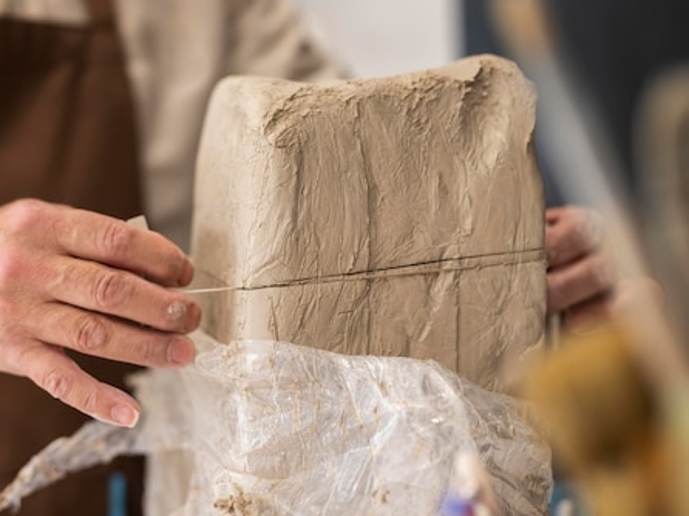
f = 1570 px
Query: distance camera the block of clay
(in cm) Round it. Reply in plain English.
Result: 99 cm from the camera.
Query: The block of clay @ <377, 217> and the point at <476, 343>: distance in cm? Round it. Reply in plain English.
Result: Close to 11 cm.
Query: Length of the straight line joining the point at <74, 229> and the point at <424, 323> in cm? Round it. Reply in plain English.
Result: My estimate is 23 cm.
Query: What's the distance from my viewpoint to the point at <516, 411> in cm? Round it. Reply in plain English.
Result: The camera is 99 cm from the point at <516, 411>.
